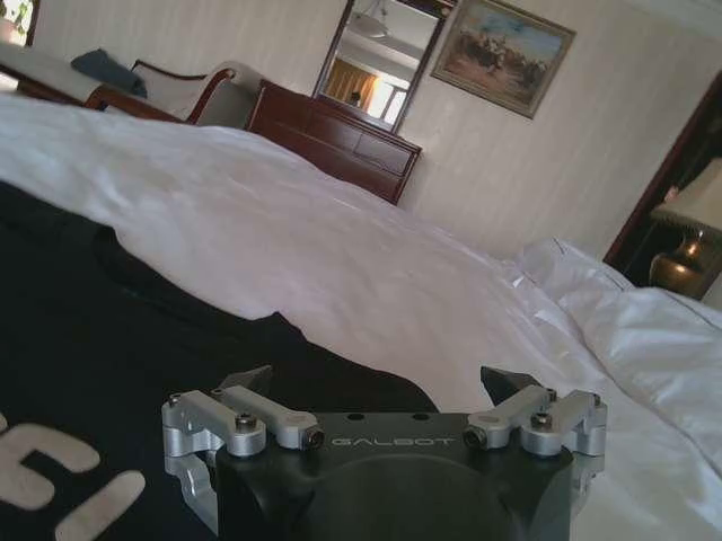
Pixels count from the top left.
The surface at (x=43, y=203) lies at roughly 14 in from the camera.
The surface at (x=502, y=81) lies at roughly 122 in from the camera.
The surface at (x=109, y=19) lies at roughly 134 in from the camera.
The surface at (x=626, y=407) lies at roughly 20 in from the camera.
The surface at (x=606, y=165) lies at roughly 123 in from the camera.
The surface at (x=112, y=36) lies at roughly 135 in from the camera.
